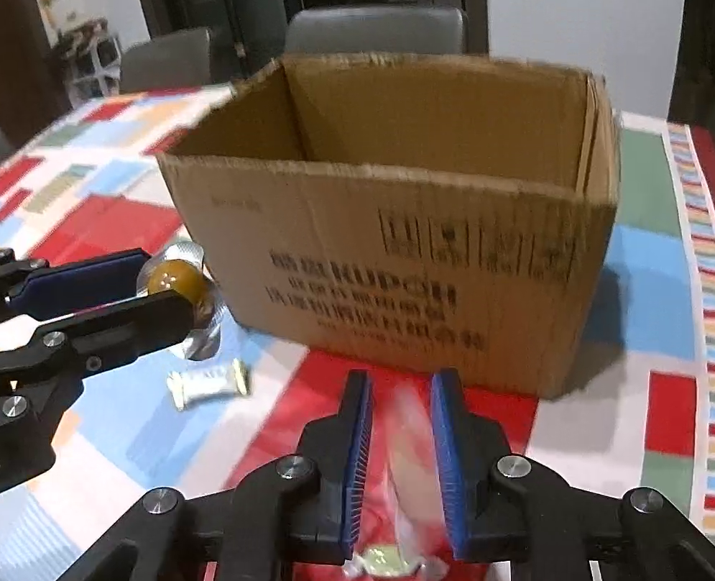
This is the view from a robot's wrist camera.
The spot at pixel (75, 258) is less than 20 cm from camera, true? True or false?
False.
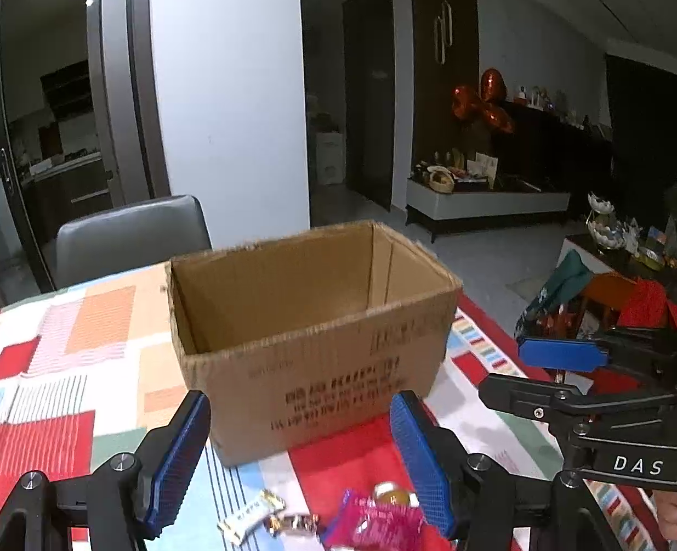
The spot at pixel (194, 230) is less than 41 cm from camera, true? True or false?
False.
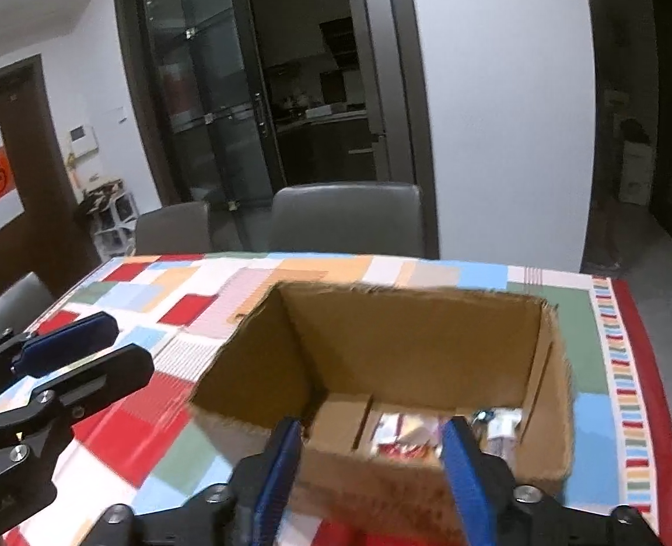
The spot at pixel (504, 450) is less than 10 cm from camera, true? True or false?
False.
